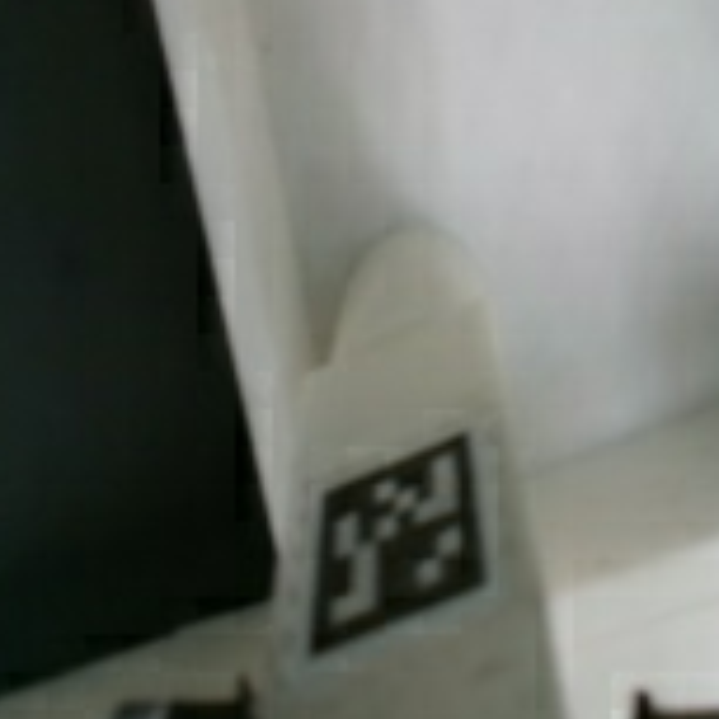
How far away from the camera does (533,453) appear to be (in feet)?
0.490

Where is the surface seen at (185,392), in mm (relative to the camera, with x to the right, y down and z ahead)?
(-36, 4, 155)

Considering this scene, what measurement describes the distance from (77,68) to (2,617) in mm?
75

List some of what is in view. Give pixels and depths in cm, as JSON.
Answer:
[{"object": "black-and-white tag", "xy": [401, 505], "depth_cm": 9.2}]

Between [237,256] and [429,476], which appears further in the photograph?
[237,256]

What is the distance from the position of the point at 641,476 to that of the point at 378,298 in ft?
0.177

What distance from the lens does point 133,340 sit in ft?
0.502

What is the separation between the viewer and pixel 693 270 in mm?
138

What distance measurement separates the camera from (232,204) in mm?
116

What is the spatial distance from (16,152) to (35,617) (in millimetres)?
61

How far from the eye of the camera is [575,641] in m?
0.129

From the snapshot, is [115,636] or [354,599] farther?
[115,636]

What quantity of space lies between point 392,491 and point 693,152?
0.076 meters

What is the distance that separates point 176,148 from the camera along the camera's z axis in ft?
0.469

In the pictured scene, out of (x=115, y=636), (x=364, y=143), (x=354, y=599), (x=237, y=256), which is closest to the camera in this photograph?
(x=354, y=599)

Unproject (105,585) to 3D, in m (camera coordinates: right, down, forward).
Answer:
(-0.056, 0.028, 0.167)

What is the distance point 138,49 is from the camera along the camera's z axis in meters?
0.139

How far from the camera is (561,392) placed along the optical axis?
0.146 m
